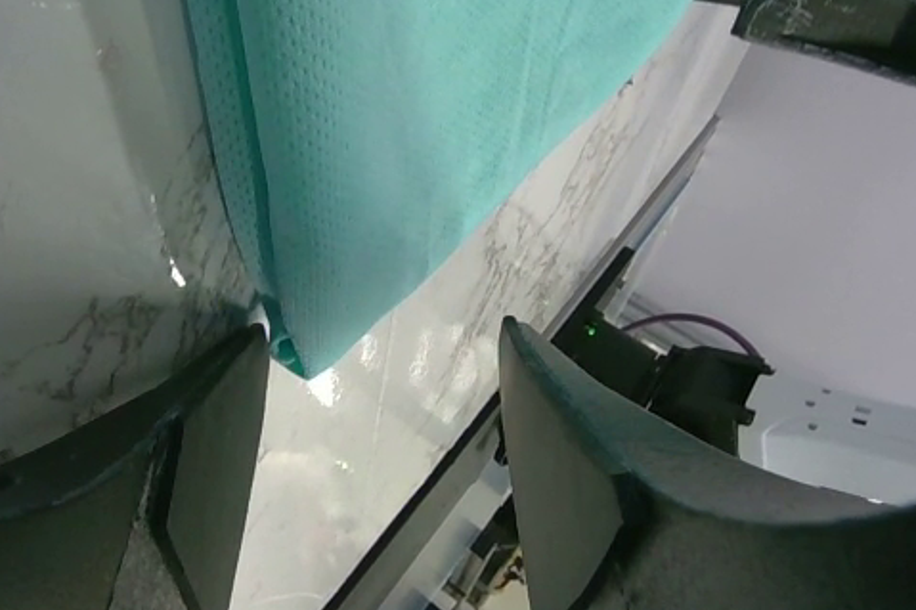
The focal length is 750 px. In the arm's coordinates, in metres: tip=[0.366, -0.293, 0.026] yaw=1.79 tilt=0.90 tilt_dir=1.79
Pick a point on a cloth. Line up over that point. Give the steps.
Cloth: pixel (486, 27)
Spot straight below the gripper: (359, 323)
Error right in the image: about 0.032 m
Error up in the image: about 0.053 m
Image right, in the arm's axes = (cos(yaw), sin(yaw)) = (cos(1.79), sin(1.79)) = (-0.217, 0.976)
Image up, in the arm's axes = (-sin(yaw), cos(yaw)) = (-0.976, -0.217)
Move = error right * image right + error up * image up = 0.032 * (-0.217, 0.976) + 0.053 * (-0.976, -0.217) = (-0.059, 0.020) m
Target = tip + move = (0.366, -0.293) + (-0.059, 0.020) = (0.307, -0.273) m
Distance to move = sqrt((-0.059)^2 + 0.020^2) = 0.062 m
Lined up to begin with (within 0.02 m)? 0.062 >= 0.02, so no
